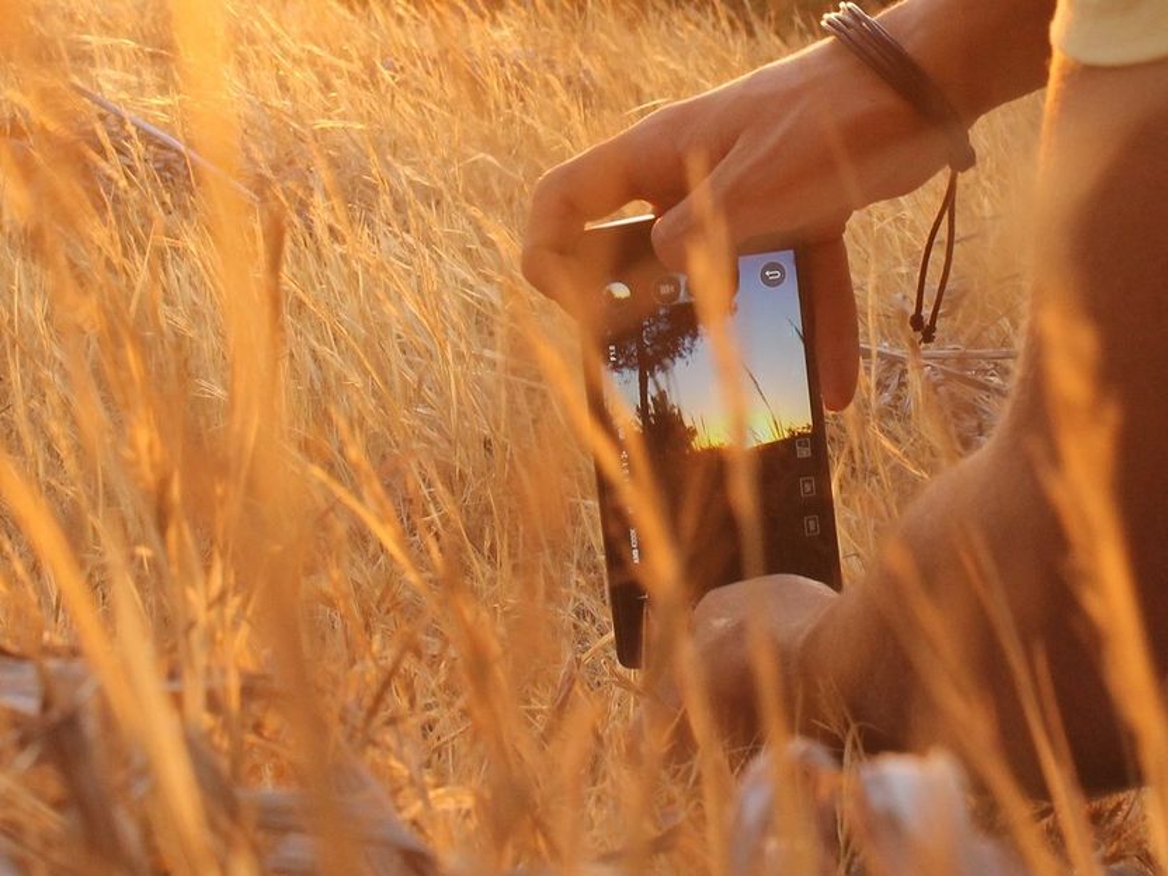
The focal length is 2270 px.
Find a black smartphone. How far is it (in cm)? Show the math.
Pixel: (698, 419)
Opposite edges: (652, 216), (732, 579)
Size in pixels = √((732 − 652)² + (579 − 216)²) = 372 px
Real size ≈ 12.3 cm
Depth = focal length × real size / size in pixels = 2270 × 12.3 / 372 = 75.1 cm
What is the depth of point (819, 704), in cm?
67.3
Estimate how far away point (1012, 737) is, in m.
0.617
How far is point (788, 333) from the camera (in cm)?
75.8
